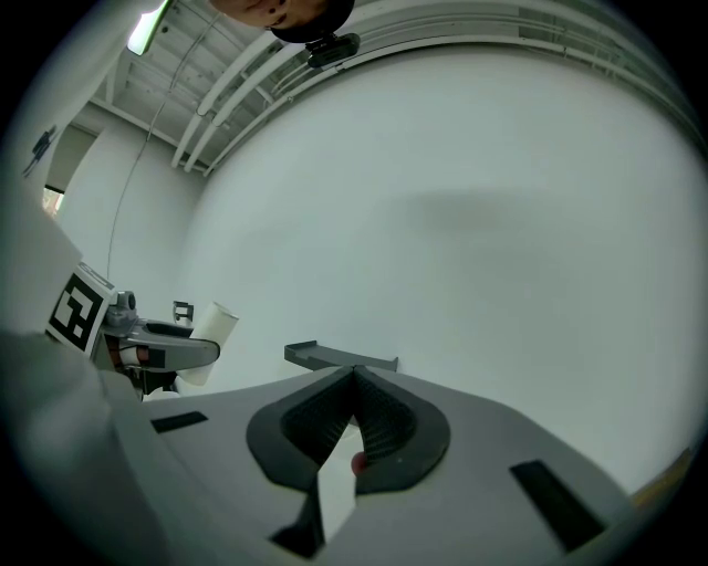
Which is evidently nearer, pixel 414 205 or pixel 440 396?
pixel 440 396

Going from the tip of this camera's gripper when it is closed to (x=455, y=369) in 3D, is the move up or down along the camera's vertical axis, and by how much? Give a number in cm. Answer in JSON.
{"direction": "down", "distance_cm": 7.9}

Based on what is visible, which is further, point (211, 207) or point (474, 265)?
point (211, 207)

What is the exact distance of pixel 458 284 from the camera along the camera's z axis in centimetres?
23.1

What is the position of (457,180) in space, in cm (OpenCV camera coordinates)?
(18.9, -18.7, 25.2)

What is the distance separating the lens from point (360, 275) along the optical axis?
309 millimetres

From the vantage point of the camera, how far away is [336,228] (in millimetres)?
352

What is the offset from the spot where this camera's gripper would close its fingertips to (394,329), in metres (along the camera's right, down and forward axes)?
(0.072, 0.026, 0.159)

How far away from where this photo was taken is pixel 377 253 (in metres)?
0.300

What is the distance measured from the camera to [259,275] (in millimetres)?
459

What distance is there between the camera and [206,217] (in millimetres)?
959

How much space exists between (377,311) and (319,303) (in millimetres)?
128

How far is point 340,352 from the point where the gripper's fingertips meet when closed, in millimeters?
204

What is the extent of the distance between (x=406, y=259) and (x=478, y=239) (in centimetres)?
12.3

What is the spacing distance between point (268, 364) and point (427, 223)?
492 mm

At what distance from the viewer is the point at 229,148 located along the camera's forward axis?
1068mm

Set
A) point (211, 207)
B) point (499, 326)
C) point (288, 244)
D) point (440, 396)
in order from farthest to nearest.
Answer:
point (211, 207), point (288, 244), point (499, 326), point (440, 396)

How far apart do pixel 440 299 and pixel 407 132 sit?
408 mm

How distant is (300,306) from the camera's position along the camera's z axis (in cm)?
36.4

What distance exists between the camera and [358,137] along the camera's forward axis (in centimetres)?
39.1

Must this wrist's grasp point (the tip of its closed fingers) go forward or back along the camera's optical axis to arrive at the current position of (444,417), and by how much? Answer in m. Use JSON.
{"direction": "back", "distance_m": 0.058}

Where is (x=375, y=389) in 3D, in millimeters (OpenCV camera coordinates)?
(11, 56, 77)

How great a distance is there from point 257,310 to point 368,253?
0.361m

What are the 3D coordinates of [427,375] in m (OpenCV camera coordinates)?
(0.114, 0.146, 0.229)

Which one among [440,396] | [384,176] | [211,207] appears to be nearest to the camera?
[440,396]

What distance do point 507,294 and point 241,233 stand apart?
79.2 cm

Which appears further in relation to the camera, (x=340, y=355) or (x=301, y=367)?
(x=301, y=367)
